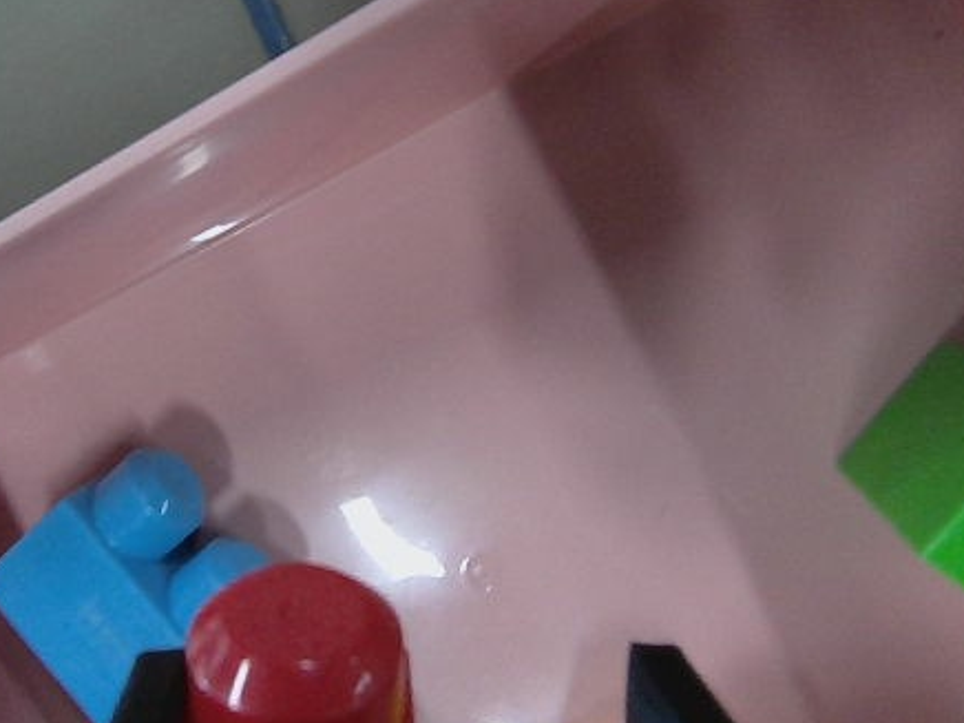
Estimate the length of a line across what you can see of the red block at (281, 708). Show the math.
Actual size ≈ 2.9 cm
Edge pixels: (189, 708), (410, 708)
Size in pixels = 410 − 189 = 221 px
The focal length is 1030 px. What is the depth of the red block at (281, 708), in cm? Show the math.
Depth = focal length × actual size ÷ size in pixels = 1030 × 2.9 ÷ 221 = 13.5 cm
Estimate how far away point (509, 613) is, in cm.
27.9
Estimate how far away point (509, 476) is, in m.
0.27
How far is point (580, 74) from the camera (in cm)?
25.2
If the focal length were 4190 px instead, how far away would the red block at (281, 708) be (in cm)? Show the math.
Depth = focal length × actual size ÷ size in pixels = 4190 × 2.9 ÷ 221 = 55.0 cm
